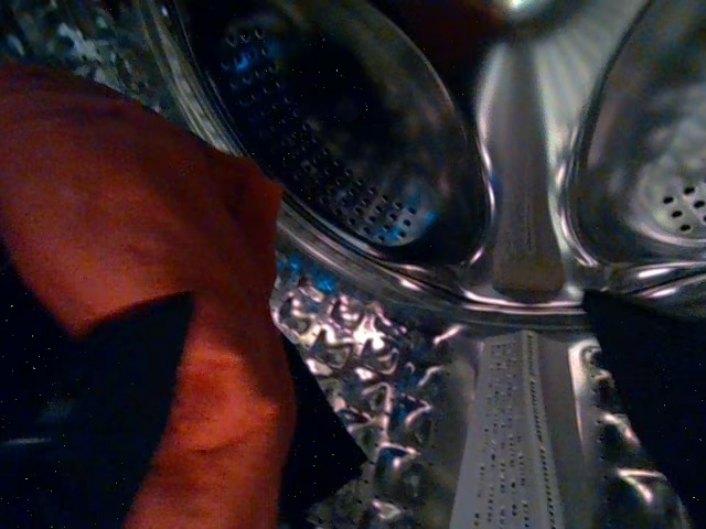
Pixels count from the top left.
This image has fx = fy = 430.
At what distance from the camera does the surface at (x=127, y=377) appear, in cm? approximately 7.5 cm
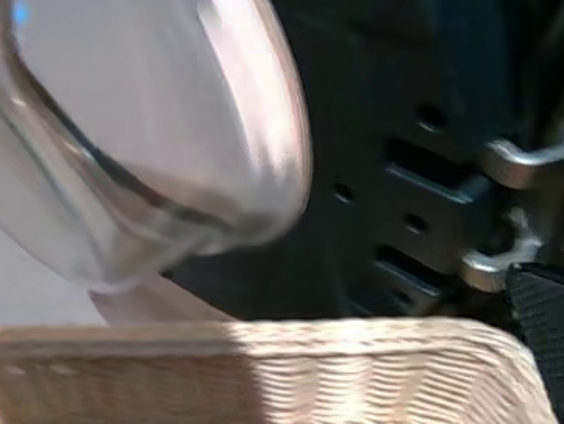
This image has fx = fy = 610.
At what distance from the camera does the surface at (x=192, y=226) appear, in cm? approximately 26.4 cm
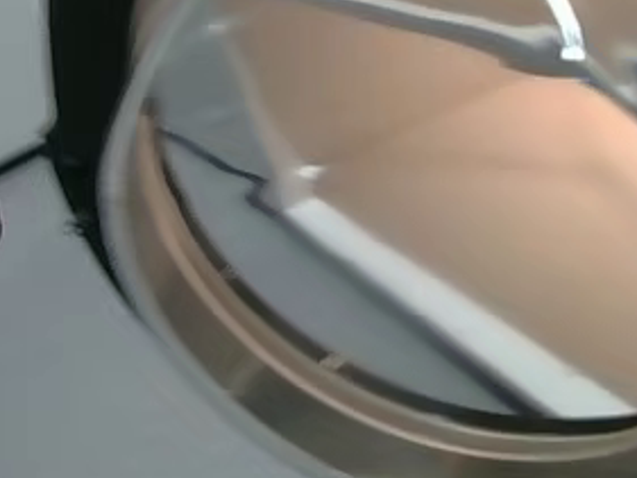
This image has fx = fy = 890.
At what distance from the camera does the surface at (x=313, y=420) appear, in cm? approximately 36.5 cm
